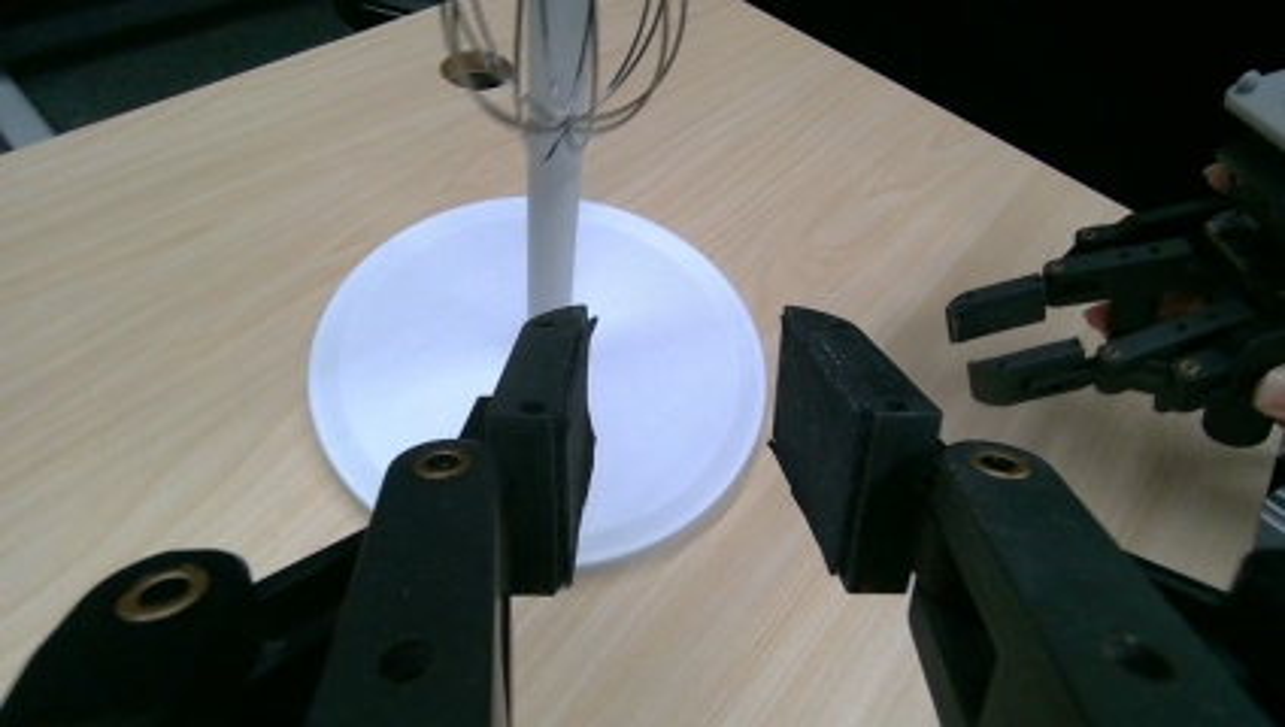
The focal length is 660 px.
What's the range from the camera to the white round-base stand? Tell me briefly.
The camera is separated from the white round-base stand by 307 mm.
